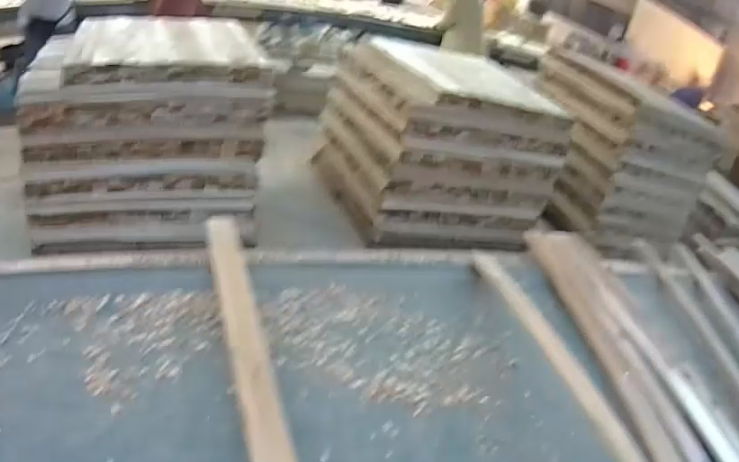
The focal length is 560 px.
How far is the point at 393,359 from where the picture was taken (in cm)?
98.0

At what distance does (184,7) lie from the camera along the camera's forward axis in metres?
3.169

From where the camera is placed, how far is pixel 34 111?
1.730m

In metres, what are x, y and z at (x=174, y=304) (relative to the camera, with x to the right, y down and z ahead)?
(-0.354, 0.128, 0.958)

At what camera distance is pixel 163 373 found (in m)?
0.815

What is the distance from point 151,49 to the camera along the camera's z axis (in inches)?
76.62

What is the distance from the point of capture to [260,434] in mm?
707

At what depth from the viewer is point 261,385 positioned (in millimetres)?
782

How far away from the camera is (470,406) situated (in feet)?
3.038

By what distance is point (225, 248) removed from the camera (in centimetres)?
104.8
